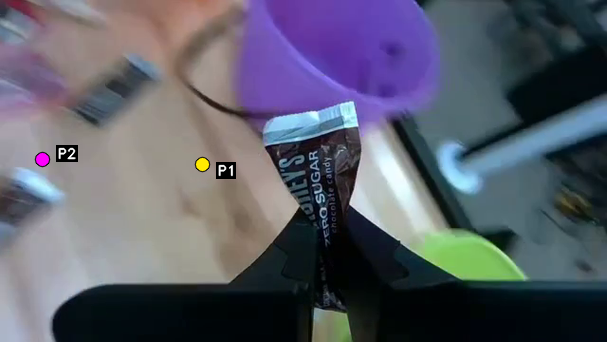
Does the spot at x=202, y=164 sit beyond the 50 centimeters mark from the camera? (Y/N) N.
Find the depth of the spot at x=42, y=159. About 24.1 centimeters.
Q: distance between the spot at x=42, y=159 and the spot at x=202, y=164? About 12.2 centimeters.
